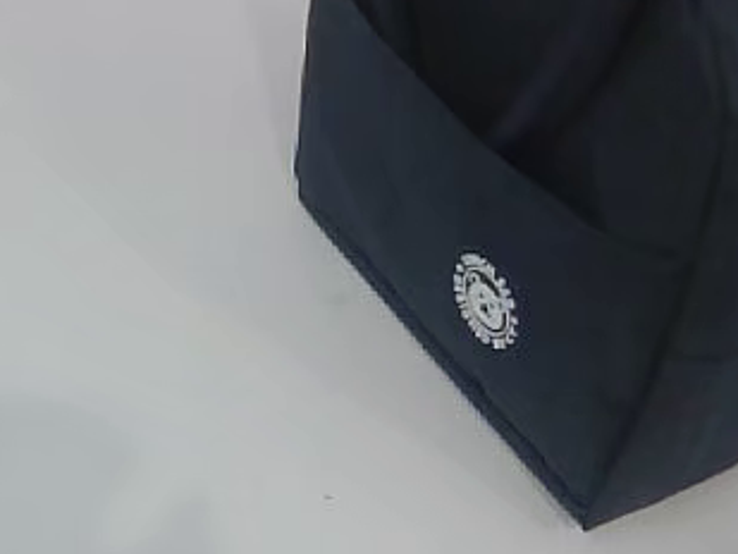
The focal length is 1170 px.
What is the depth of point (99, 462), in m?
0.419
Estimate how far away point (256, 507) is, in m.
0.407
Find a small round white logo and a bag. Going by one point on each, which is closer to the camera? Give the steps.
Small round white logo: at (486, 299), depth ≈ 38.7 cm
Bag: at (643, 101), depth ≈ 30.2 cm
Compare the depths: 30.2 < 38.7
Closer: bag
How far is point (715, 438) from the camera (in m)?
0.376
